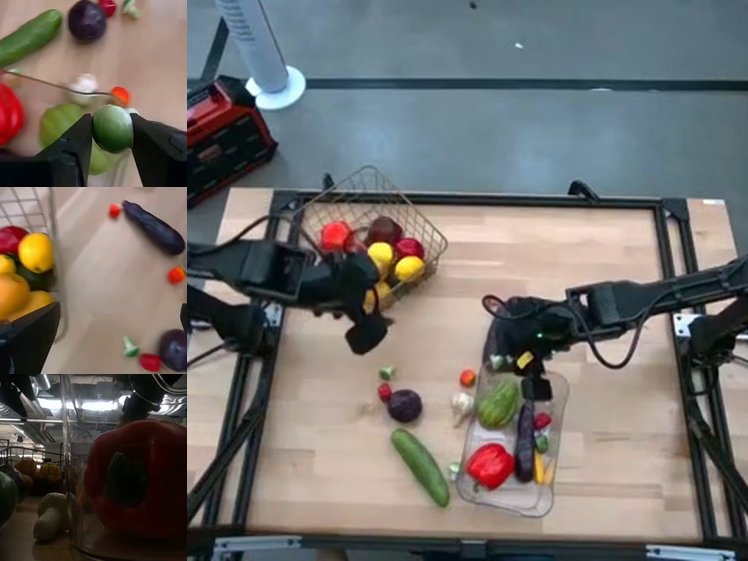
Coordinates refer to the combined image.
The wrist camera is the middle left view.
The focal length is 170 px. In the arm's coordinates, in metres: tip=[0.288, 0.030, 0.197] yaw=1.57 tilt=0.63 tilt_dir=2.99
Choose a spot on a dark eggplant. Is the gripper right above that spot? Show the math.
Dark eggplant: at (153, 225)
Going straight down, the gripper lands at: (93, 323)
Offset right in the image ≈ 0.112 m
Offset up in the image ≈ 0.185 m
Image right, in the arm's axes = (cos(yaw), sin(yaw)) = (cos(1.57), sin(1.57)) = (0.001, 1.000)
Image up, in the arm's axes = (-sin(yaw), cos(yaw)) = (-1.000, 0.001)
Move = offset right × image right + offset up × image up = 0.112 × (0.001, 1.000) + 0.185 × (-1.000, 0.001) = (-0.185, 0.112) m
Goal = tip + move = (0.288, 0.030) + (-0.185, 0.112) = (0.103, 0.142) m
Distance to move = √((-0.185)² + 0.112²) = 0.216 m
Lined up (within 0.02 m)? 0.216 ≥ 0.02, so no
